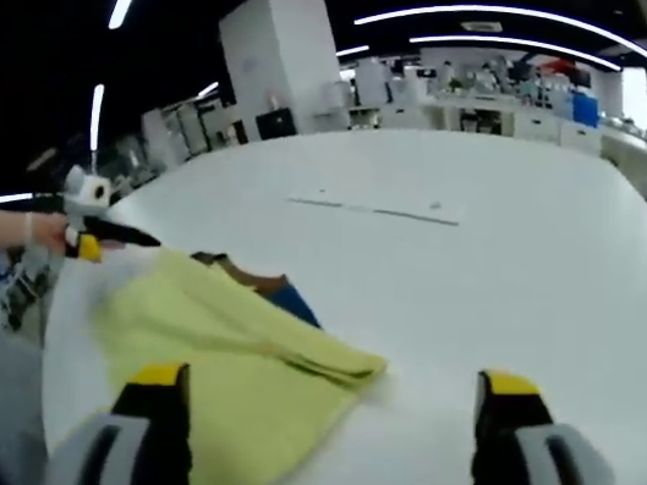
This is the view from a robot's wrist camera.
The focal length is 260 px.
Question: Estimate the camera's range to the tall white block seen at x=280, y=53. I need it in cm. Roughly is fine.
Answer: about 212 centimetres

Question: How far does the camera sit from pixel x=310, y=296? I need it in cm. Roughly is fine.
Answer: about 24 centimetres

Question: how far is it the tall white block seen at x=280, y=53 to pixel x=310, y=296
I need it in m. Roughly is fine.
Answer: about 2.81 metres

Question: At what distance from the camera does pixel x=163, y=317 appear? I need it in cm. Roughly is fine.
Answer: about 23 centimetres

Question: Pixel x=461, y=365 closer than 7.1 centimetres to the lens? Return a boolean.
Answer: false

